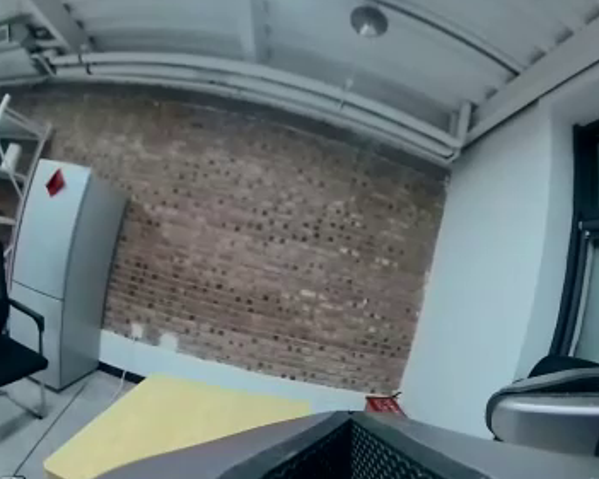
Operator: For the spot at [355, 150] and the spot at [267, 391], which is farther from the camera? Answer in a sentence.
Robot: My answer is the spot at [355, 150].
Operator: quick check: the spot at [420, 299] or the spot at [514, 300] closer to cam? Answer in a sentence.
Robot: The spot at [514, 300] is in front.
Operator: Please report the distance between the lens and the spot at [396, 333]. Tell me briefly.
Robot: 1.93 metres from the camera.
